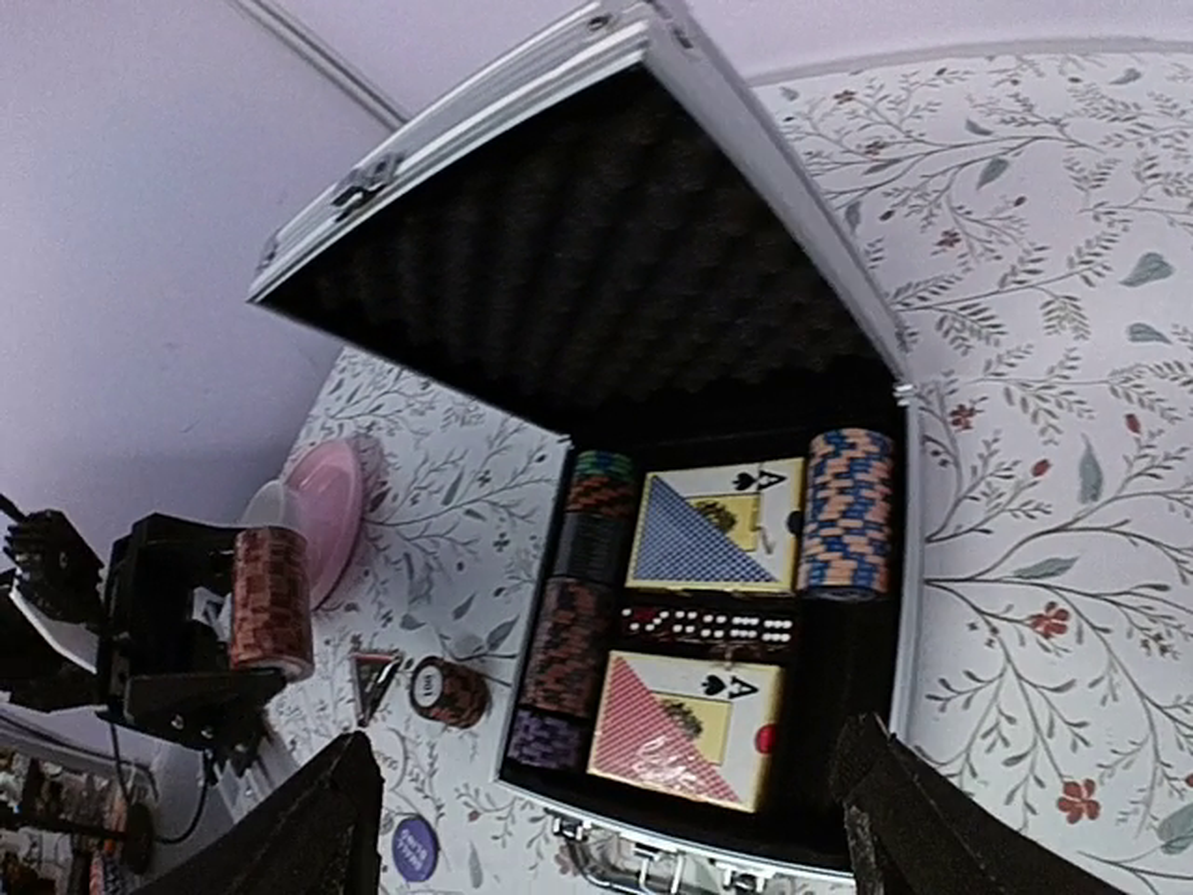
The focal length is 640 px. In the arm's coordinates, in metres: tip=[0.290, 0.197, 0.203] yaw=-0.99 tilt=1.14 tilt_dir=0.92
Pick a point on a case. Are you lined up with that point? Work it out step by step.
Case: at (593, 243)
Where the gripper would land if it went straight down: (883, 772)
Gap right in the picture ~ -0.018 m
Gap up in the picture ~ 0.165 m
Picture right, in the arm's axes = (cos(yaw), sin(yaw)) = (cos(-0.99), sin(-0.99)) = (0.549, -0.836)
Picture up, in the arm's axes = (-sin(yaw), cos(yaw)) = (0.836, 0.549)
Move = gap right * picture right + gap up * picture up = -0.018 * (0.549, -0.836) + 0.165 * (0.836, 0.549) = (0.128, 0.106) m
Target = tip + move = (0.290, 0.197) + (0.128, 0.106) = (0.418, 0.303) m
Distance to move = sqrt(0.128**2 + 0.106**2) = 0.166 m
Lined up (within 0.02 m)? 0.166 >= 0.02, so no
